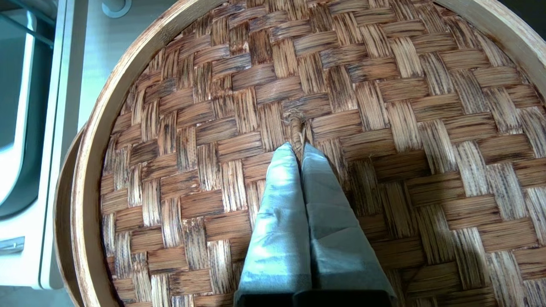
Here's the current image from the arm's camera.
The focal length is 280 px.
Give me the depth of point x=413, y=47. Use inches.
6.5 in.
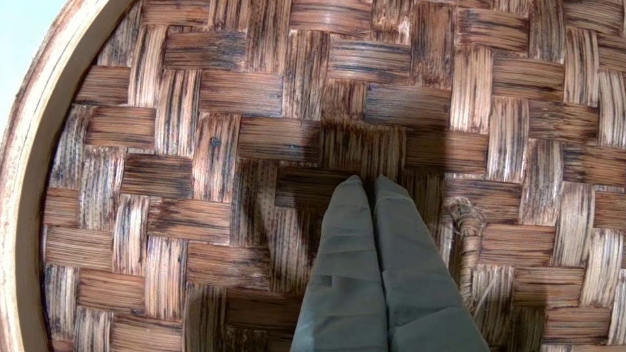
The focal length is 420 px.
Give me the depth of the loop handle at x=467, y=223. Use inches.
4.9 in.
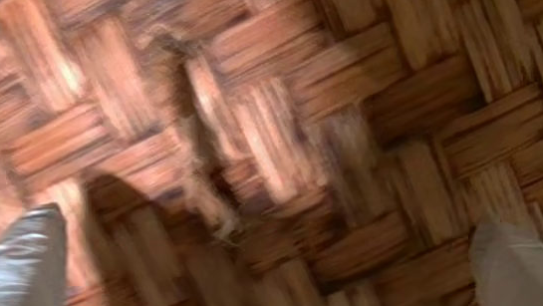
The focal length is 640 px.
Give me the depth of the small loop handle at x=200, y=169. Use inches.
5.7 in.
